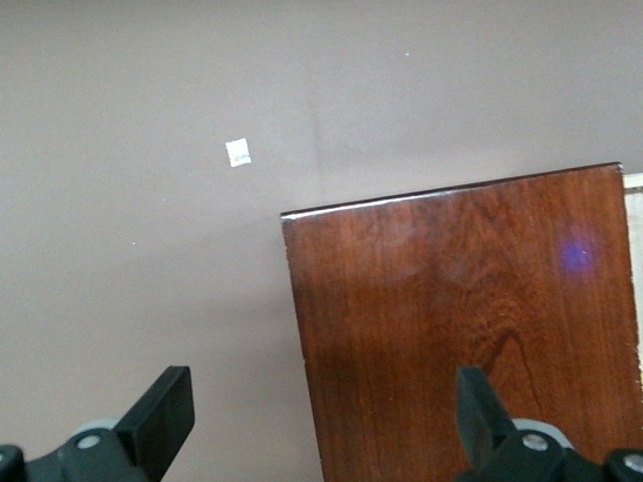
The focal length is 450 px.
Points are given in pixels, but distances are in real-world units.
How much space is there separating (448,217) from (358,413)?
0.541ft

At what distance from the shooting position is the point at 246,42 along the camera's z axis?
1.760 ft

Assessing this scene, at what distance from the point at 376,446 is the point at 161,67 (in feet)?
1.559

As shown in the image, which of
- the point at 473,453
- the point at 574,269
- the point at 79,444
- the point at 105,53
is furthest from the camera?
the point at 105,53

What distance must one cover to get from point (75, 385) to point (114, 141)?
30.9 centimetres

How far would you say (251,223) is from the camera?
1.813 ft

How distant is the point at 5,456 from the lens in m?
0.104

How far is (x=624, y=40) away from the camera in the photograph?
532mm

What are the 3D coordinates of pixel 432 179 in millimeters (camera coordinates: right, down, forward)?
(135, -75, 548)

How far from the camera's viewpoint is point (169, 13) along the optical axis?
21.04 inches

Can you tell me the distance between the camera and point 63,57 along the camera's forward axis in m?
0.539

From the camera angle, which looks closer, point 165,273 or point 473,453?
point 473,453

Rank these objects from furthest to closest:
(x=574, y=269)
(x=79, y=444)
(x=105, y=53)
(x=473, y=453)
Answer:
(x=105, y=53), (x=574, y=269), (x=473, y=453), (x=79, y=444)

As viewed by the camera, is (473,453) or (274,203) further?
(274,203)

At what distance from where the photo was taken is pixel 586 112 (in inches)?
21.21

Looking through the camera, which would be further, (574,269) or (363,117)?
(363,117)

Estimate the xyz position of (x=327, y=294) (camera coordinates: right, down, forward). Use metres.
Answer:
(0.004, 0.040, 0.341)

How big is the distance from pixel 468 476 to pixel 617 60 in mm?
615

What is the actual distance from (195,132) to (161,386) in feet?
1.492

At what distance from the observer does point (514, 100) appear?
0.539 m

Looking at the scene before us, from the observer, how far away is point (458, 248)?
1.108ft

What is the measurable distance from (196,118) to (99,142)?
0.400ft

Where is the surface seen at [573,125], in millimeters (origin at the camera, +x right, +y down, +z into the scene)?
(306, -140, 540)
